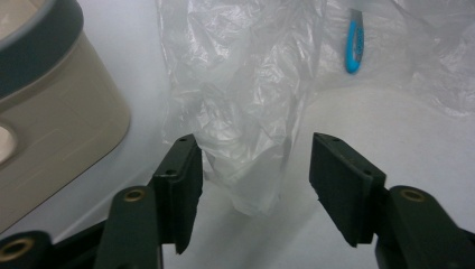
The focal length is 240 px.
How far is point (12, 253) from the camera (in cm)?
5.1
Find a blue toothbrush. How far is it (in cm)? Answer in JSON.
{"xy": [355, 42], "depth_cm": 19.2}
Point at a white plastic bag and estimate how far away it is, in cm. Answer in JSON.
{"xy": [241, 44], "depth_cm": 19.4}
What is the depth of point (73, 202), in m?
0.14
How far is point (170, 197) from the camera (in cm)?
7.0
